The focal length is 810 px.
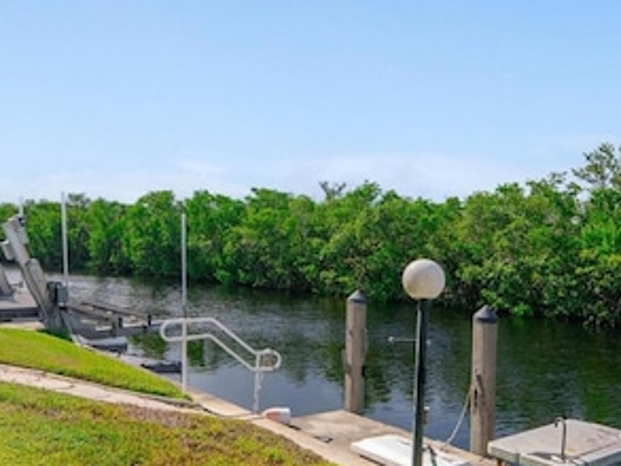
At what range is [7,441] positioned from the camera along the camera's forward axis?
638 centimetres

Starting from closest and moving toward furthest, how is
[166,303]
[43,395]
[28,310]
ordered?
[43,395]
[28,310]
[166,303]

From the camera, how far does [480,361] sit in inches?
386

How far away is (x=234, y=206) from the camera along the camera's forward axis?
48646 millimetres

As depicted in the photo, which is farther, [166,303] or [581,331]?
[166,303]

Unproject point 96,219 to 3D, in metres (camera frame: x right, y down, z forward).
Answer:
(-15.29, -0.96, 57.28)

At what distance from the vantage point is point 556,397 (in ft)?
54.6

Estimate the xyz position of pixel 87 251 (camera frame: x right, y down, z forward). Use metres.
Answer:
(-16.59, 1.36, 59.78)

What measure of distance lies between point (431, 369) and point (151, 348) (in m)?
7.03

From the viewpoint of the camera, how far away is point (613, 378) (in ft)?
62.5

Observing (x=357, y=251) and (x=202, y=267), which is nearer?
(x=357, y=251)

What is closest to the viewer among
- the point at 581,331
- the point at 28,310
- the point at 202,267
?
the point at 28,310

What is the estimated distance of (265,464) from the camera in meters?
6.78

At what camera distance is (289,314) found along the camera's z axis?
31393mm

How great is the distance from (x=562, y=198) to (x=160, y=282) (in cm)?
2496

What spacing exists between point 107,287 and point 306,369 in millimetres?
27008

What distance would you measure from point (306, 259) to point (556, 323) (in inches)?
570

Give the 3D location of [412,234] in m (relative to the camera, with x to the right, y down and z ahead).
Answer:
(4.57, 0.06, 36.99)

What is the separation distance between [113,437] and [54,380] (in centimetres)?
428

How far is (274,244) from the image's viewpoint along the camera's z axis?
4262cm

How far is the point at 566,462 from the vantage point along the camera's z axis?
265 inches

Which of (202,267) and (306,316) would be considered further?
(202,267)

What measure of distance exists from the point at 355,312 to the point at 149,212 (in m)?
42.5
